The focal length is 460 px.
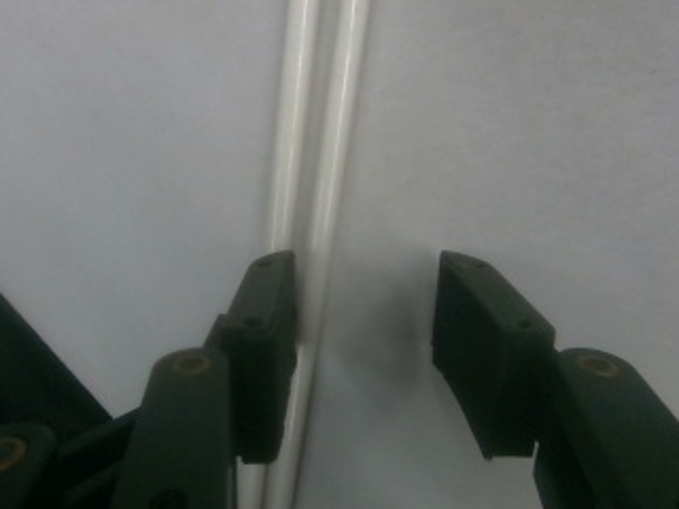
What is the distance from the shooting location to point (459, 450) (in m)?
0.120

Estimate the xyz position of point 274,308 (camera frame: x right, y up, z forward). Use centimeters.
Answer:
(-1.1, -0.9, 7.6)

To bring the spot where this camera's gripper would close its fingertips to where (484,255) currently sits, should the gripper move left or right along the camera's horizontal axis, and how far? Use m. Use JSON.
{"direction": "right", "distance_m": 0.030}

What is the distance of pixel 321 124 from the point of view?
110mm

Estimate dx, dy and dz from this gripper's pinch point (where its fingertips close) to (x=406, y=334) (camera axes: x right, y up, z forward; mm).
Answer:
(12, -11, 4)

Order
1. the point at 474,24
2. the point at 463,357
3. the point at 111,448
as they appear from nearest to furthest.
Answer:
the point at 111,448
the point at 463,357
the point at 474,24

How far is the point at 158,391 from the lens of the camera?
61 mm

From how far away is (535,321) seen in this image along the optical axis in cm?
7.3

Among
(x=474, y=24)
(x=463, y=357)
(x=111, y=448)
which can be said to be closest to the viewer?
(x=111, y=448)

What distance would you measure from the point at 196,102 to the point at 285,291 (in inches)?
2.19

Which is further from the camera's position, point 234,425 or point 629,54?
point 629,54

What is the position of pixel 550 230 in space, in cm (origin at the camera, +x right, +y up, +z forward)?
(5.1, 0.6, 11.3)

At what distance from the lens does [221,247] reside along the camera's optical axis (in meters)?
0.114

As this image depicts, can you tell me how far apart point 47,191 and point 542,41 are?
0.409ft

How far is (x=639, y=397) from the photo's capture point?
6.2 centimetres

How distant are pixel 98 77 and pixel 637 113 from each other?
0.128 metres

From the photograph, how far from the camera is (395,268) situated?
0.375 feet

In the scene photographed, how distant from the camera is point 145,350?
0.118 meters

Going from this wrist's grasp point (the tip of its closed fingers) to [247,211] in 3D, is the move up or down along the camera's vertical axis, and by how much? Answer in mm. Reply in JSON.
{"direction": "up", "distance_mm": 19}

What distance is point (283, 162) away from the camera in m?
0.111

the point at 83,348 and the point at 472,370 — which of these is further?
the point at 83,348

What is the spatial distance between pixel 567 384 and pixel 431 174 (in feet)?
0.199

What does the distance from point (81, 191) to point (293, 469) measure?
9.1 centimetres

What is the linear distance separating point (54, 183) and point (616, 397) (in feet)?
0.410

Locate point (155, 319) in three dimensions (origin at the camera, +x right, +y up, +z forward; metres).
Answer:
(-0.047, -0.017, 0.116)

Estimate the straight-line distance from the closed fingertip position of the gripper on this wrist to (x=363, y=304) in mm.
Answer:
5
